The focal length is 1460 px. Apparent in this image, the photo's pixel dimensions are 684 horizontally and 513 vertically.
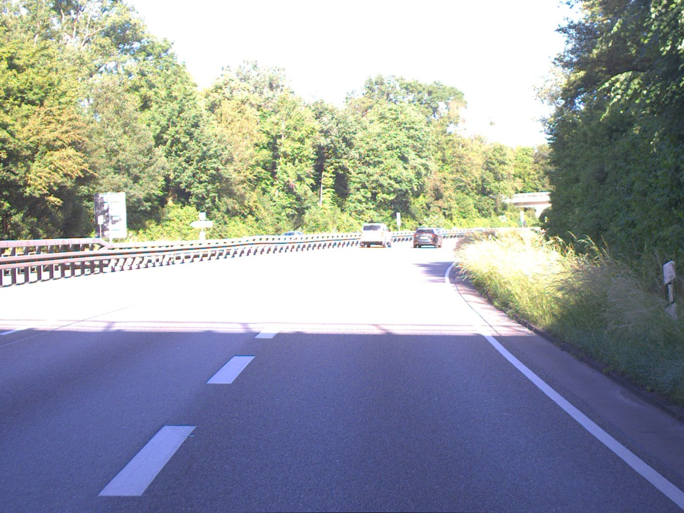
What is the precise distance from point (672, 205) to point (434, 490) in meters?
21.1

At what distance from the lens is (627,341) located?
15.6 meters

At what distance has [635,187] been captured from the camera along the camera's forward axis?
3575 cm

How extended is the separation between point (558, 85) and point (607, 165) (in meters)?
26.6

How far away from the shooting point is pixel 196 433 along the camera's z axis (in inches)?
430

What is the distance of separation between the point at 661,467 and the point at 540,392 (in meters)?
4.31

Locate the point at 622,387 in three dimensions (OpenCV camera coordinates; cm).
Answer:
(275, 128, 1432)

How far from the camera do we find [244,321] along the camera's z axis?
23.3 metres

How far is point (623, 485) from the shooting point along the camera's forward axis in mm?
8848

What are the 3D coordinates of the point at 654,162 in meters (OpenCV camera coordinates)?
(6.87, -2.05, 32.11)

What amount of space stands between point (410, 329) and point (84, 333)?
4.92m

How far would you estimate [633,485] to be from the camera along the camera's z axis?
9.00m

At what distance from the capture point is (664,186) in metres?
31.0

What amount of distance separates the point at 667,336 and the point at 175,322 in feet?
35.6

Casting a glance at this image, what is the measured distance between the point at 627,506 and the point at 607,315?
921 cm

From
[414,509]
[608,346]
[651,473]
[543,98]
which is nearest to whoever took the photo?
[414,509]

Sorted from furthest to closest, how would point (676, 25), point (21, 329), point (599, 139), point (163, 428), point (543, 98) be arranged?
point (543, 98)
point (599, 139)
point (676, 25)
point (21, 329)
point (163, 428)

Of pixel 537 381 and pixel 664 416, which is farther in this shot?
pixel 537 381

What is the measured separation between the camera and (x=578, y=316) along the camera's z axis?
19127 mm

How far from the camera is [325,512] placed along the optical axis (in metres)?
8.10

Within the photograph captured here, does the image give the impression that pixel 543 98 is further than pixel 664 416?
Yes

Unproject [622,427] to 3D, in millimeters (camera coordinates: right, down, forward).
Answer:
(2196, 1330, 11459)
